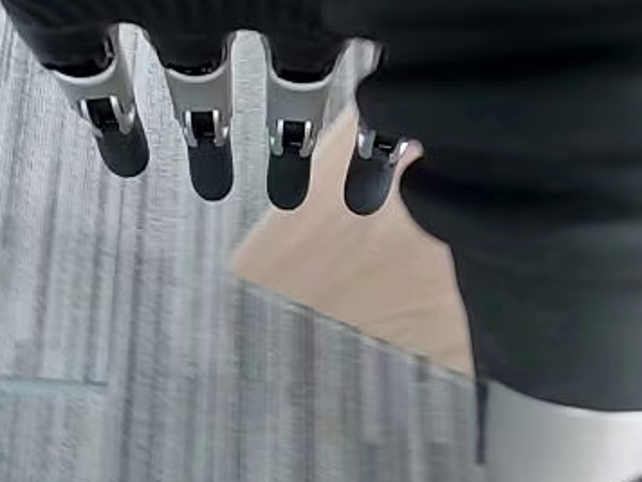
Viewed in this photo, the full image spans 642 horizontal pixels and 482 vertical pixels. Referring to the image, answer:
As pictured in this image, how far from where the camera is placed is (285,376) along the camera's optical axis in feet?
2.15

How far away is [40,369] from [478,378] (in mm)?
573

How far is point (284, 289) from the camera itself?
25.07 inches

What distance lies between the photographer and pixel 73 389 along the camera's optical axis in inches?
21.75

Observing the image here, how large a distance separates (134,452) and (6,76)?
45.2 cm

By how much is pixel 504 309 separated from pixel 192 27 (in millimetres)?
57

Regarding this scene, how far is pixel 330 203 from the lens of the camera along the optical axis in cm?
46.2

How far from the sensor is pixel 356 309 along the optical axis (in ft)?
2.06

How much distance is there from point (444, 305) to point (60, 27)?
1.676 feet

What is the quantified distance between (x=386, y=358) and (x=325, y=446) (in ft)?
0.47

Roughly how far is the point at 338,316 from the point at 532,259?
1.984 feet

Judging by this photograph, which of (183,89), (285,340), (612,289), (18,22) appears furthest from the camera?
(285,340)

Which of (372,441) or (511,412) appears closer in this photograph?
(511,412)

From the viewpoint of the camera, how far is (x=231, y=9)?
3.19 inches

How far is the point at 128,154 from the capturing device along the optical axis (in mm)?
167

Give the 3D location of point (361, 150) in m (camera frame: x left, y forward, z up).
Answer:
(-0.010, 0.164, 0.024)

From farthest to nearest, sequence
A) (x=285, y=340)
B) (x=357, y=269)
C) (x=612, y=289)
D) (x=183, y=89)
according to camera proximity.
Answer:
1. (x=285, y=340)
2. (x=357, y=269)
3. (x=183, y=89)
4. (x=612, y=289)

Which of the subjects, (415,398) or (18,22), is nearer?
(18,22)

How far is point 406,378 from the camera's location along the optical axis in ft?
2.38

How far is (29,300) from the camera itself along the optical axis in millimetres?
568

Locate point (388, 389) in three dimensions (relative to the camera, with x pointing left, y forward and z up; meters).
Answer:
(-0.085, 0.710, -0.186)

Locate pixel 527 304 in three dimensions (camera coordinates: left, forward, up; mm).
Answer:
(-22, 63, -7)
